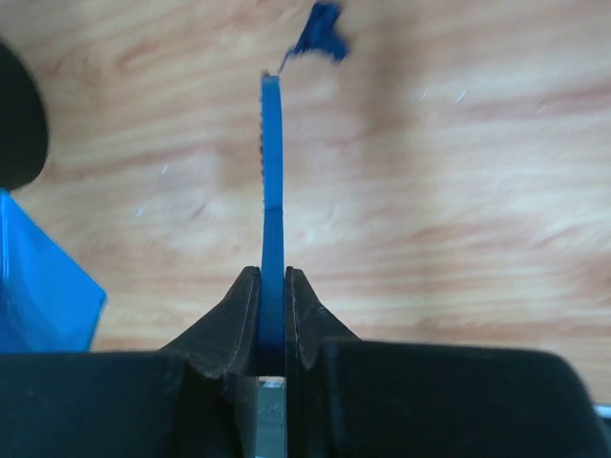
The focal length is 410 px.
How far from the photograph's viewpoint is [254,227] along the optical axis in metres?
0.400

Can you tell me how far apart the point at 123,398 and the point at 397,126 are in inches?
12.80

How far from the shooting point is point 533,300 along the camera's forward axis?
347 millimetres

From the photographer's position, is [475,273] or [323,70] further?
[475,273]

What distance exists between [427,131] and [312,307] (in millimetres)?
259

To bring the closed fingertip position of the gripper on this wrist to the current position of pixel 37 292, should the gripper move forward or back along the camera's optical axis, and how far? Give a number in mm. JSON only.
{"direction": "forward", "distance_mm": 113}

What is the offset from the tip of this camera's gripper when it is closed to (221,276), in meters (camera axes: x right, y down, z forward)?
(-0.071, 0.033, 0.285)

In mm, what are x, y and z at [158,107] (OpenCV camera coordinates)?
(-142, -118, 385)

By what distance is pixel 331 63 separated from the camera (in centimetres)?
32.7

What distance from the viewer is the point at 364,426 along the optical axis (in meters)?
0.030

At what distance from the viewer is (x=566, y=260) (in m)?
0.329

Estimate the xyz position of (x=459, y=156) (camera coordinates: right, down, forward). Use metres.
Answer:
(0.118, -0.056, 0.325)

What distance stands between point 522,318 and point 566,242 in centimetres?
7.2

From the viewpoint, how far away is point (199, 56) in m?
0.355

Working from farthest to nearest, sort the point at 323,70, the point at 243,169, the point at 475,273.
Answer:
the point at 243,169, the point at 475,273, the point at 323,70

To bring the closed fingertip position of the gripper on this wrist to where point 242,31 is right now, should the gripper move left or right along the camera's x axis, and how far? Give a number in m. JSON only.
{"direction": "left", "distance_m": 0.034}

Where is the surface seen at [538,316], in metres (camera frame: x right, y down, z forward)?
(0.190, 0.071, 0.350)

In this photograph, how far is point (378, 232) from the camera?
0.365 m

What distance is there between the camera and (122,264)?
0.471 metres

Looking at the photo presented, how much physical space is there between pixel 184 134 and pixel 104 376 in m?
0.384

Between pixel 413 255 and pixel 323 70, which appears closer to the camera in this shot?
pixel 323 70

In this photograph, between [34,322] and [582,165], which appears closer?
[34,322]

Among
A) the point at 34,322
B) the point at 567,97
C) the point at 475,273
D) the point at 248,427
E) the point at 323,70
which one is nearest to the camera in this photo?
the point at 248,427

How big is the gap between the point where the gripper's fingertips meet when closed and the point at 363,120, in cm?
22.4

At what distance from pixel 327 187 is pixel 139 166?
20.2 cm

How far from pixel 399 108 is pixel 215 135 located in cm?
16.6

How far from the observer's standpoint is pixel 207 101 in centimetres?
36.8
